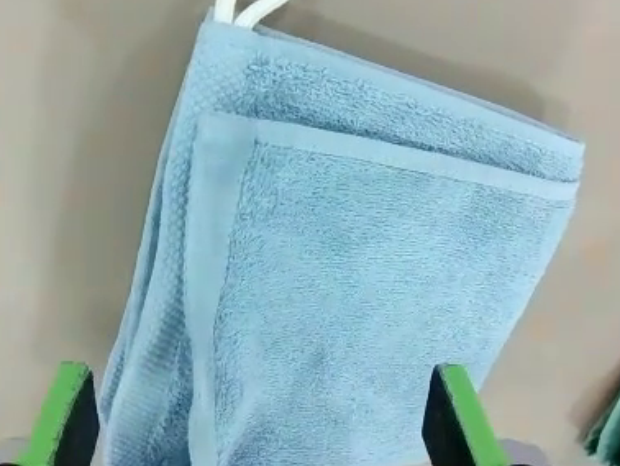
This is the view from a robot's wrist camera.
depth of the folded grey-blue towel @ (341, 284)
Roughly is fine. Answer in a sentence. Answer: The depth at the folded grey-blue towel @ (341, 284) is 21 centimetres.
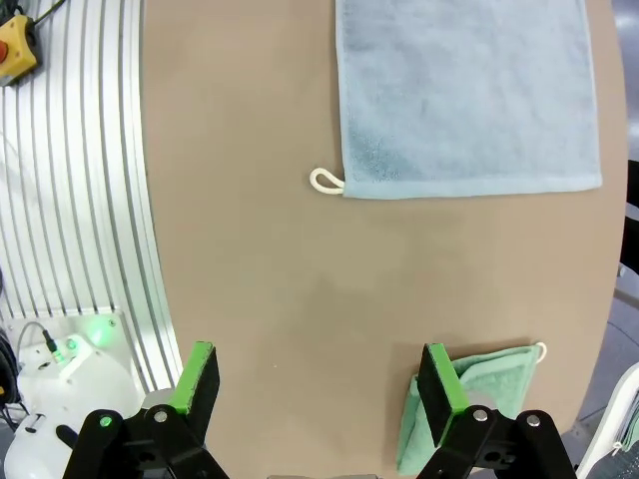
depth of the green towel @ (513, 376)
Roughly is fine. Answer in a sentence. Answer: The depth at the green towel @ (513, 376) is 39 centimetres.
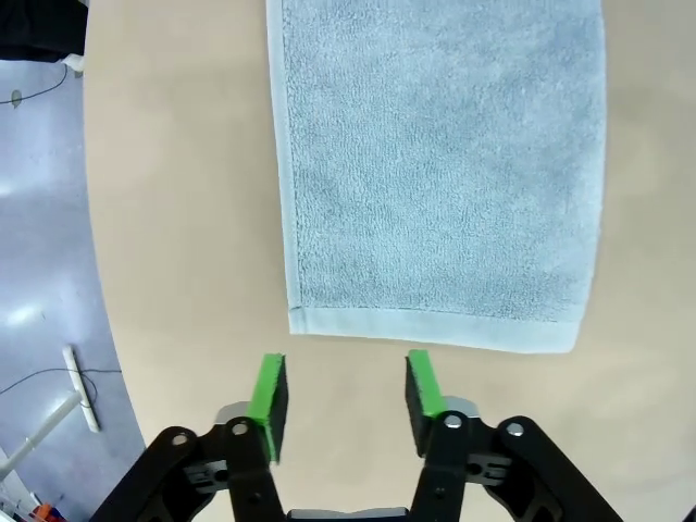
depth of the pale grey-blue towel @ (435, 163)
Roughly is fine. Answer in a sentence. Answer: The depth at the pale grey-blue towel @ (435, 163) is 19 centimetres.
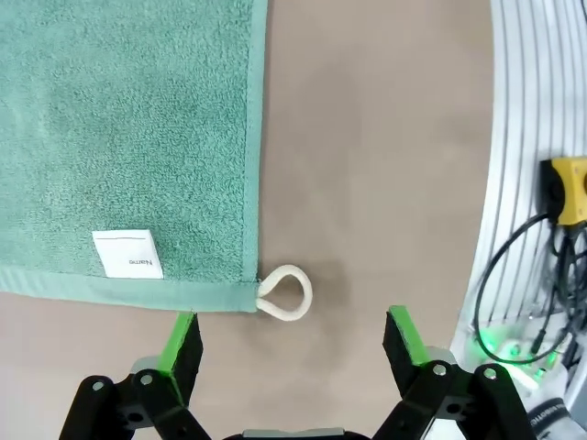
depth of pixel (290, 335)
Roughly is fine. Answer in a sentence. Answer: The depth at pixel (290, 335) is 18 centimetres.
